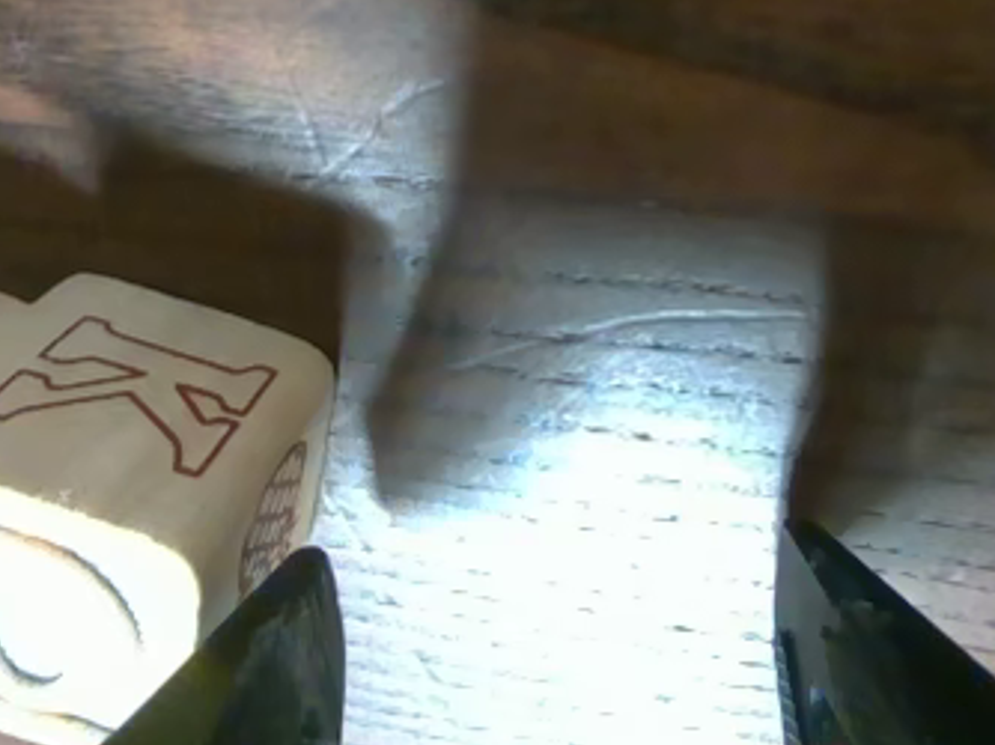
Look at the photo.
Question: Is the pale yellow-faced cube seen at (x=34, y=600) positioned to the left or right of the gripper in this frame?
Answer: Left

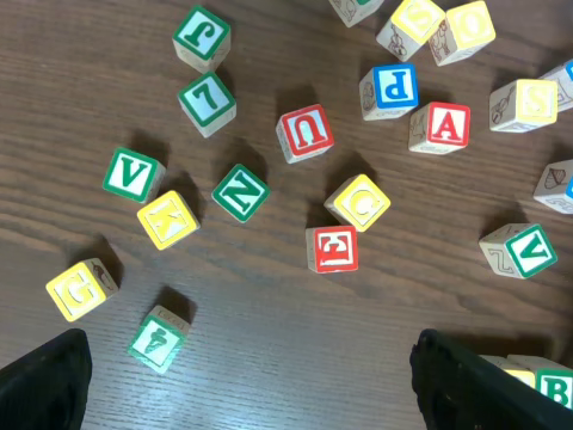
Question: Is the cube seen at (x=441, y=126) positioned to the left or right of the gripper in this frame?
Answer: Right

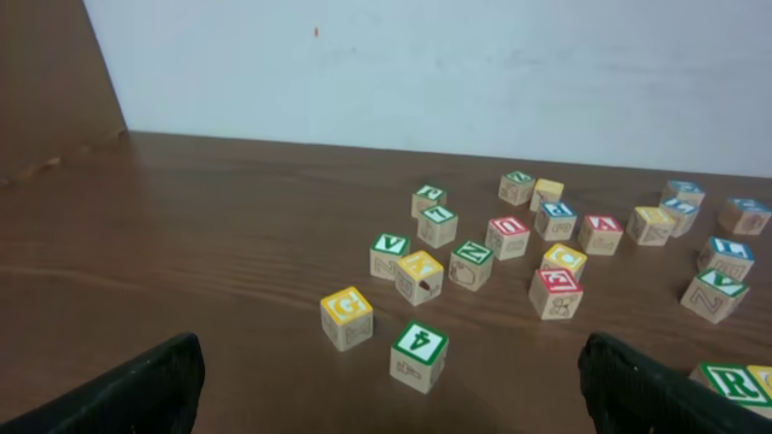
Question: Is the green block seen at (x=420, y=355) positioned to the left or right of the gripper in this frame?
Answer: Right

